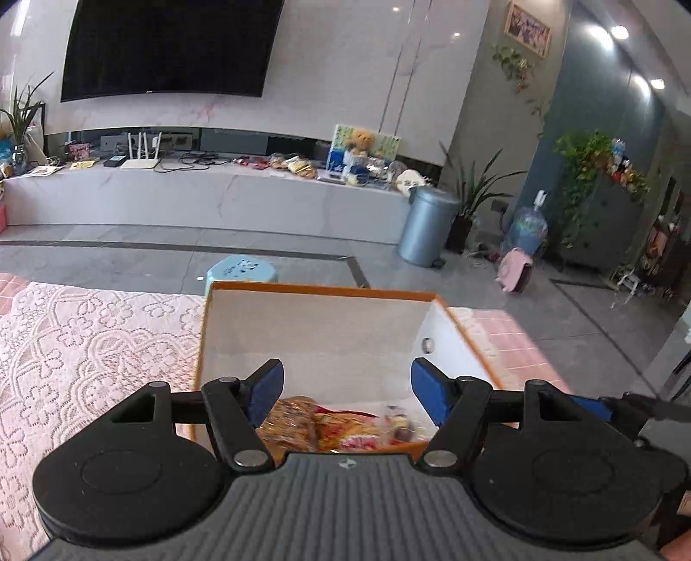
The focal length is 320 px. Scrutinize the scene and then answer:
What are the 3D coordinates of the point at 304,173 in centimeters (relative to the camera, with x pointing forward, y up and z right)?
(157.7, 58.9, -21.3)

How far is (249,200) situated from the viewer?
149.6 cm

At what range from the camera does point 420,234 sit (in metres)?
1.626

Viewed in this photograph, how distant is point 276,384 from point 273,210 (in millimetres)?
1534

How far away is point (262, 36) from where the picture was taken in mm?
1145

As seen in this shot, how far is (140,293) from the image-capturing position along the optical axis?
448mm

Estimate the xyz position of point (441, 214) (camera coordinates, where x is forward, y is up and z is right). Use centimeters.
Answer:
(155.2, 37.3, 47.8)

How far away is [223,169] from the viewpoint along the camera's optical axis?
56.46 inches

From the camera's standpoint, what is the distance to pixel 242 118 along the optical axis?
1.459 m

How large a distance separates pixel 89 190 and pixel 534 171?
2.876 m

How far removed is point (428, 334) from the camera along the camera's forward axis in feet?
1.416

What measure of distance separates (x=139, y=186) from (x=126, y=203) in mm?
122

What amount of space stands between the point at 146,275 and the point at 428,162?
1670mm

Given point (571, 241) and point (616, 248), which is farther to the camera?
point (616, 248)

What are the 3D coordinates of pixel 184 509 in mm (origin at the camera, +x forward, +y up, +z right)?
(42, -39, -29)

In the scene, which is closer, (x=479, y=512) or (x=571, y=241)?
(x=479, y=512)

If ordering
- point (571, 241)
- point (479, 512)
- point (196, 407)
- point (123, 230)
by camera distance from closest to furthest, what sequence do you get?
1. point (479, 512)
2. point (196, 407)
3. point (123, 230)
4. point (571, 241)

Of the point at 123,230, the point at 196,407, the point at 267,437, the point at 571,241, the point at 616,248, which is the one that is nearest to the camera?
the point at 196,407

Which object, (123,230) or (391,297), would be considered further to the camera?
(123,230)

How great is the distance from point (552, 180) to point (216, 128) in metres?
2.405

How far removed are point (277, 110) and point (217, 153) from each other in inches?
16.54

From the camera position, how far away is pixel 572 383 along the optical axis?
1.131 metres

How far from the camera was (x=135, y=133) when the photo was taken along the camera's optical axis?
1311 millimetres
